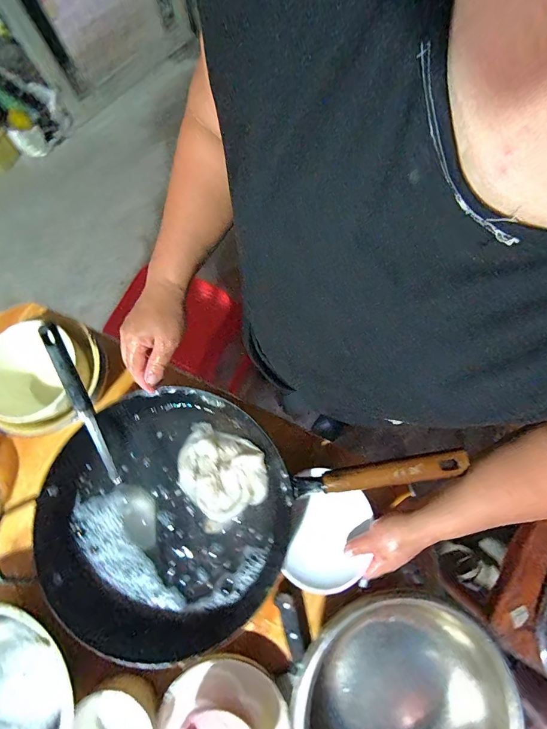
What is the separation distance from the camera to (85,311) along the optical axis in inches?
55.38

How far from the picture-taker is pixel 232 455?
515 mm

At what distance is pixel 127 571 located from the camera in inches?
18.91

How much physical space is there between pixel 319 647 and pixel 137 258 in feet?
4.870

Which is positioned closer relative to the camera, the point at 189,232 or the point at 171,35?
the point at 189,232

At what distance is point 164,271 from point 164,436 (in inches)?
10.30

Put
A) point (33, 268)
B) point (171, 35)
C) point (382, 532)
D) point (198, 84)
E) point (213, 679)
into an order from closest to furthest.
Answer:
point (198, 84)
point (382, 532)
point (213, 679)
point (33, 268)
point (171, 35)

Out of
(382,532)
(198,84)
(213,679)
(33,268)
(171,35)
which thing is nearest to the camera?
(198,84)

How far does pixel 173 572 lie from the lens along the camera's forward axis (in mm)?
483

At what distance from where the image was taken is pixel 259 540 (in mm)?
488

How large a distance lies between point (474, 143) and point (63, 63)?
1961mm

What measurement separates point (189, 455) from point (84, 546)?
19.4 centimetres

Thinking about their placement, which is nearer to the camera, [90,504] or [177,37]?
[90,504]

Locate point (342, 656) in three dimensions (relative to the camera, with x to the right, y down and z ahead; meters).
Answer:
(0.098, 0.415, 0.478)

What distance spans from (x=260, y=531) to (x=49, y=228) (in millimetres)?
1596

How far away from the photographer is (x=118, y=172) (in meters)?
1.550

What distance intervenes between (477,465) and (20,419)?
616 millimetres

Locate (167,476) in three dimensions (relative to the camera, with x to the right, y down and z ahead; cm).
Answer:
(-16.2, 17.2, 51.6)

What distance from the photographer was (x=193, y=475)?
0.510 metres

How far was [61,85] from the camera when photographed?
58.54 inches

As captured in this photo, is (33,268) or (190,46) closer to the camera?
(33,268)

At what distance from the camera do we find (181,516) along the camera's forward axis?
0.501m

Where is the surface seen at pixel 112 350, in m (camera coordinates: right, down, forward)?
(-0.304, -0.027, 0.635)
